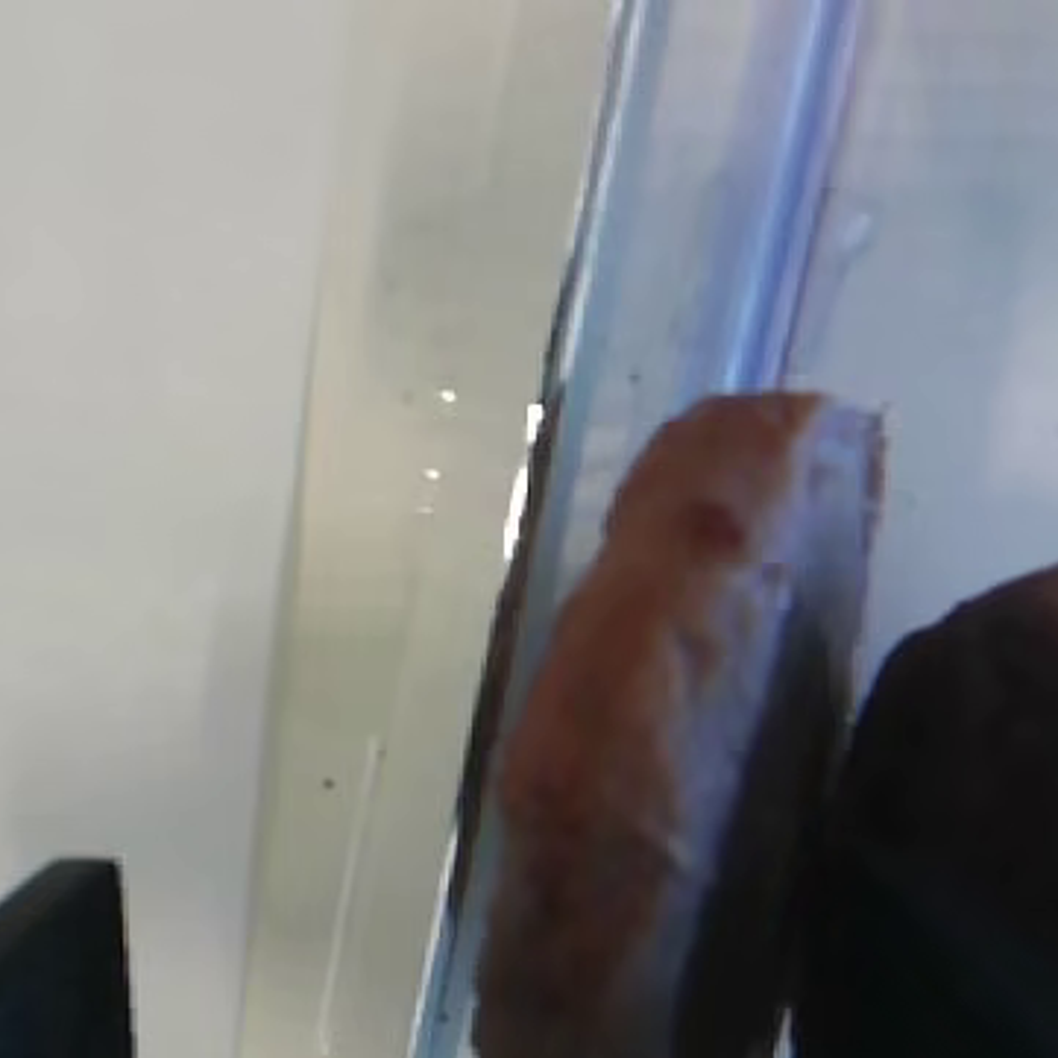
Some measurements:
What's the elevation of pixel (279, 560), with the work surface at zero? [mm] 0 mm
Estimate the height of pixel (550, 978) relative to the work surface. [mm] 82 mm
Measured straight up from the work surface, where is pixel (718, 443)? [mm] 60 mm
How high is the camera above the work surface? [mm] 175 mm
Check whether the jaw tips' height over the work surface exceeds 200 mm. no
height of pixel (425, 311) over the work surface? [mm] 0 mm
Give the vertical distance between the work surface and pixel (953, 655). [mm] 37 mm
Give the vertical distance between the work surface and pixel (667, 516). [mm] 67 mm
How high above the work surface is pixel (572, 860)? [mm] 82 mm
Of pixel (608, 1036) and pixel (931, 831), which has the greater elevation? pixel (608, 1036)
